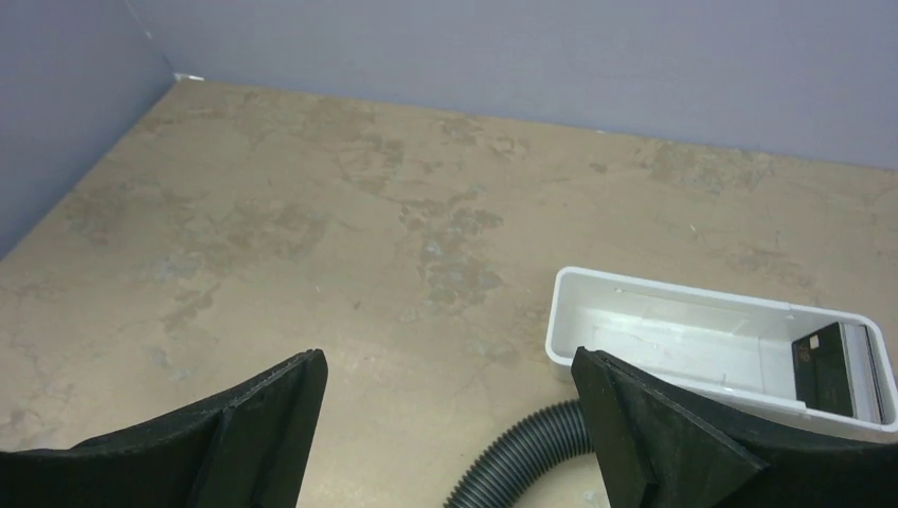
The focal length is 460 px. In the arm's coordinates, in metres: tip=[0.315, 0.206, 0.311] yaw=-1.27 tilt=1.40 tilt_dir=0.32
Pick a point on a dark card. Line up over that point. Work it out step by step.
Dark card: pixel (831, 365)
Where the gripper would land: below the image
Gap right in the image ≈ 0.301 m
Gap up in the image ≈ 0.100 m
Image right, in the arm's axes = (cos(yaw), sin(yaw)) = (cos(-1.27), sin(-1.27)) = (0.296, -0.955)
Image up, in the arm's axes = (-sin(yaw), cos(yaw)) = (0.955, 0.296)
Move = gap right · image right + gap up · image up = 0.301 · (0.296, -0.955) + 0.100 · (0.955, 0.296) = (0.185, -0.258) m
New position = tip + move = (0.315, 0.206) + (0.185, -0.258) = (0.500, -0.052) m
Length of the move = √(0.185² + (-0.258)²) = 0.317 m
Lined up to begin with (within 0.02 m)? 0.317 ≥ 0.02, so no
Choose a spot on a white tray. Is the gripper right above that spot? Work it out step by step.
White tray: pixel (593, 291)
Where the gripper would land: below the image
Gap right in the image ≈ 0.116 m
Gap up in the image ≈ 0.188 m
Image right, in the arm's axes = (cos(yaw), sin(yaw)) = (cos(-1.27), sin(-1.27)) = (0.296, -0.955)
Image up, in the arm's axes = (-sin(yaw), cos(yaw)) = (0.955, 0.296)
Move = gap right · image right + gap up · image up = 0.116 · (0.296, -0.955) + 0.188 · (0.955, 0.296) = (0.214, -0.055) m
New position = tip + move = (0.315, 0.206) + (0.214, -0.055) = (0.529, 0.151) m
Length of the move = √(0.214² + (-0.055)²) = 0.221 m
Lined up (within 0.02 m)? 0.221 ≥ 0.02, so no
